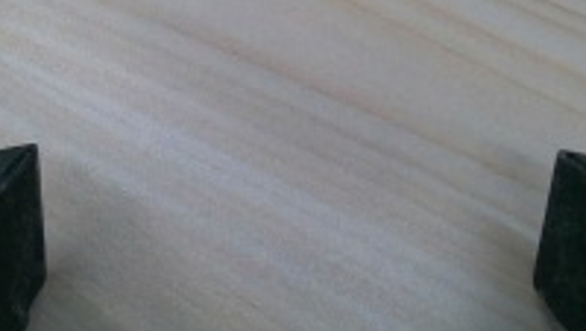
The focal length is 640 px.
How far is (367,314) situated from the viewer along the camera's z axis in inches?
4.04

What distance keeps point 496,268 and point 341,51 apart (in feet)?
0.159

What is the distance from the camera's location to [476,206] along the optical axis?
0.371 feet

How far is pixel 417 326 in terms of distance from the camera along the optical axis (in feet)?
0.337

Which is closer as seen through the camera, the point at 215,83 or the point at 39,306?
the point at 39,306

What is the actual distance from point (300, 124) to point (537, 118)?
44 millimetres

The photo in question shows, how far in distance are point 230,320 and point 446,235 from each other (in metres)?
0.039

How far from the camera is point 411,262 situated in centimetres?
10.7

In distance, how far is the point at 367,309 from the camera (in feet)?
0.339

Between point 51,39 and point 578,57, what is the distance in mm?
103

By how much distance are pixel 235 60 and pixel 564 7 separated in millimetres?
69

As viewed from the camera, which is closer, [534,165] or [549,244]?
[549,244]

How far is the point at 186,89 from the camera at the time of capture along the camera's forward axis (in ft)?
0.387

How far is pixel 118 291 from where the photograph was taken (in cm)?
10.0

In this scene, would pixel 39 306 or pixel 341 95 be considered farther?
pixel 341 95

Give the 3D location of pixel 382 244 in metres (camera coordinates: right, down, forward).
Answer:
(0.014, 0.013, 0.108)

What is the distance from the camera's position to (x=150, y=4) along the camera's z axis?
0.126 m

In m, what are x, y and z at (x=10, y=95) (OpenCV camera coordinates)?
(-0.053, -0.013, 0.114)

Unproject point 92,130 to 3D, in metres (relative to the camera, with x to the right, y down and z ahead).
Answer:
(-0.036, -0.006, 0.112)

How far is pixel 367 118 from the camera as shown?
11.9 cm
